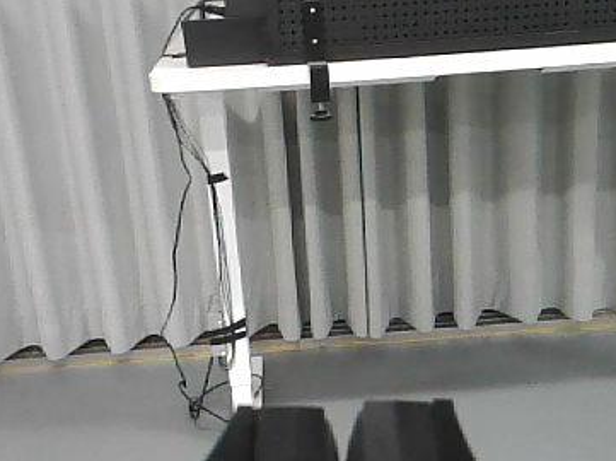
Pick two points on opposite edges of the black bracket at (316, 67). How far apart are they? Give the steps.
Real span ~ 17.9 cm
Edge pixels: (312, 1), (321, 121)
Span in the image = sqrt((321 - 312)**2 + (121 - 1)**2) = 120 px
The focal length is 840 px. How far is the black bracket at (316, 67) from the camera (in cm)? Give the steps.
Depth = focal length * real span / span in the image = 840 * 17.9 / 120 = 125.3 cm
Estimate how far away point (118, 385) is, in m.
2.097
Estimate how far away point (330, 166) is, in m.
2.084
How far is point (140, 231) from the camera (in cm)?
213.9
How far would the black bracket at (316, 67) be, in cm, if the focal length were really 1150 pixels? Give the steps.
Depth = focal length * real span / span in the image = 1150 * 17.9 / 120 = 171.5 cm
